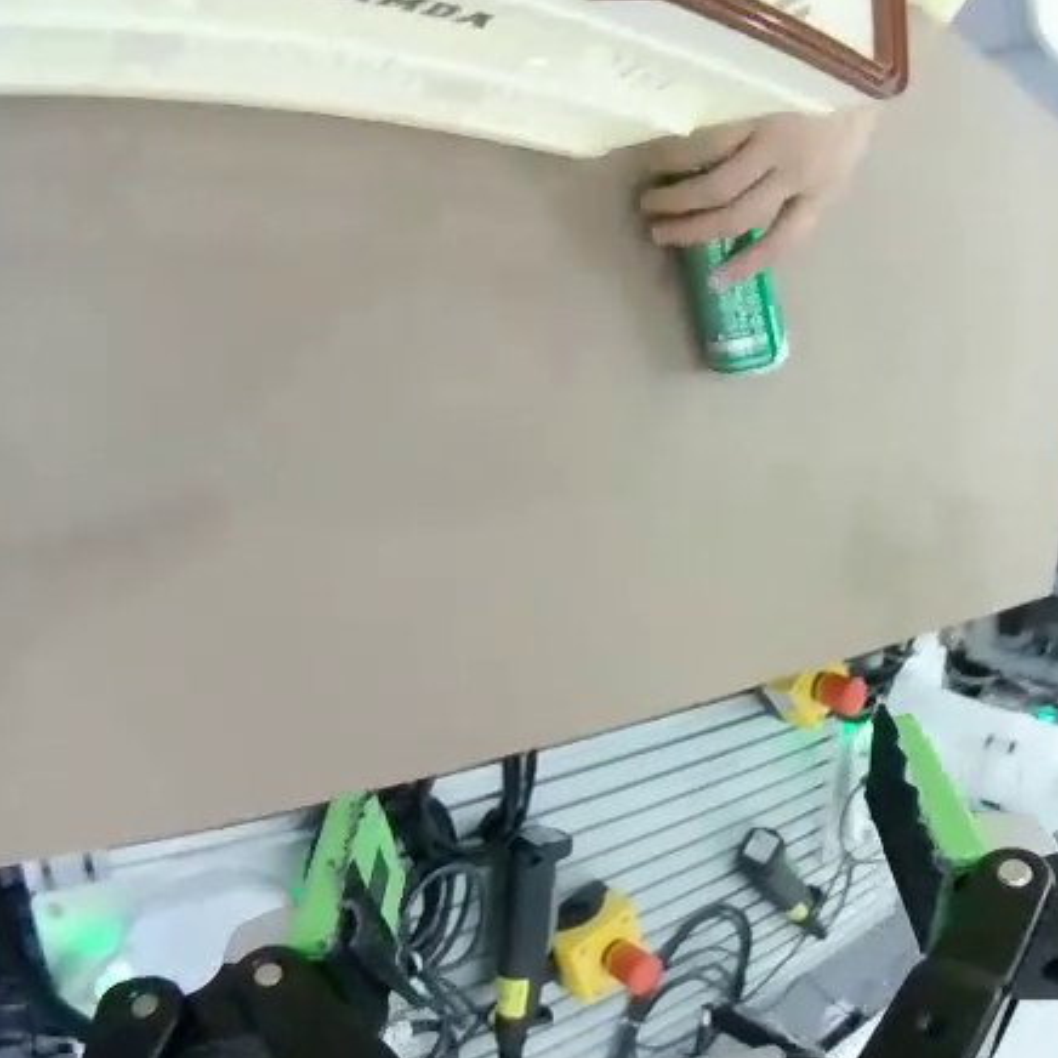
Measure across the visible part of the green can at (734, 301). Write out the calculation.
Real span ≈ 8.3 cm
Endpoints: (719, 242), (752, 371)
Span in pixels = √((752 − 719)² + (371 − 242)²) = 133 px
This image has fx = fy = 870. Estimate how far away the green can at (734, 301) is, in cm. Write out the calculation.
Distance = focal length × real span / span in pixels = 870 × 8.3 / 133 = 54.3 cm
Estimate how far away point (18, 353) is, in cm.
30.0
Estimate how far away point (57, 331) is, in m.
0.309
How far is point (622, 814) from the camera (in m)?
0.794
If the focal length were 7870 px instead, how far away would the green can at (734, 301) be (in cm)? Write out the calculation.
Distance = focal length × real span / span in pixels = 7870 × 8.3 / 133 = 491.1 cm
